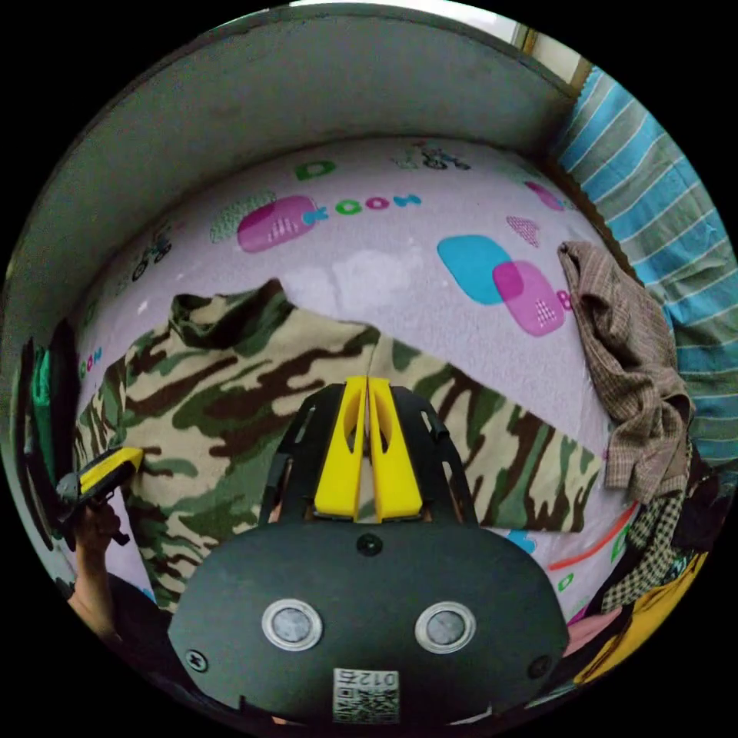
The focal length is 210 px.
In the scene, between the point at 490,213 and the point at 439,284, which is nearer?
the point at 439,284

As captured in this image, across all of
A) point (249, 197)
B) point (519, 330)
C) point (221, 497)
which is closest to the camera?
point (221, 497)

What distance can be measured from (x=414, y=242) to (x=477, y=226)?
0.129m

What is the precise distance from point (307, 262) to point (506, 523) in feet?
1.275

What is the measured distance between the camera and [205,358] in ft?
0.665

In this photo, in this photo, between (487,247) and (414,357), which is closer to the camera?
(414,357)

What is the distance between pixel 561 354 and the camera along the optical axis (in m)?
0.231

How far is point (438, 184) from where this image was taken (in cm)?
29.5

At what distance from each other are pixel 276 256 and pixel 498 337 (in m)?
0.300

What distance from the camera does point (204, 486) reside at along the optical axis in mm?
177

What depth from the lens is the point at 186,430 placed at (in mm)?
188

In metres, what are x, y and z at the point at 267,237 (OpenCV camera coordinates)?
(-0.148, -0.195, 0.251)

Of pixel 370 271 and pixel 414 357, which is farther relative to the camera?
pixel 370 271

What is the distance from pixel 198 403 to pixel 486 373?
1.065 feet

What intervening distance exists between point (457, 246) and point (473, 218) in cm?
9.1

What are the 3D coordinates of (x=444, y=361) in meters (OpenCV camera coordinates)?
(0.074, -0.012, 0.207)

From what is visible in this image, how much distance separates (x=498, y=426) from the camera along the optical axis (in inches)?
7.90

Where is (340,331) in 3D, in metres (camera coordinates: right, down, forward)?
(-0.030, -0.042, 0.208)

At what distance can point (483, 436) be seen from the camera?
0.196m

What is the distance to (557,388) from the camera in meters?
0.220

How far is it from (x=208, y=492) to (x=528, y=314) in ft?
1.489

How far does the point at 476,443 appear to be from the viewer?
194 millimetres

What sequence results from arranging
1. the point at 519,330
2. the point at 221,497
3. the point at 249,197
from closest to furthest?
the point at 221,497
the point at 519,330
the point at 249,197
